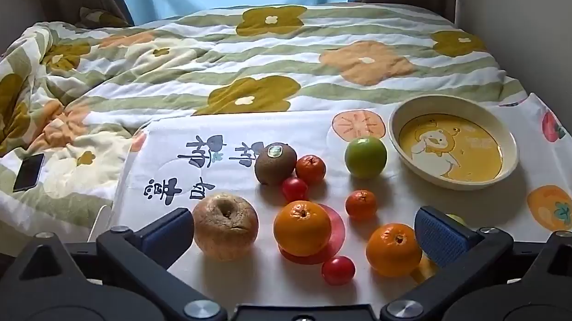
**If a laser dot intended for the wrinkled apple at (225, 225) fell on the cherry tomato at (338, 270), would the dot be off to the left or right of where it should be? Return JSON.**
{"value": "right"}

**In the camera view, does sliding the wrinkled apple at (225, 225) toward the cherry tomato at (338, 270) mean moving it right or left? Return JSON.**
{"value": "right"}

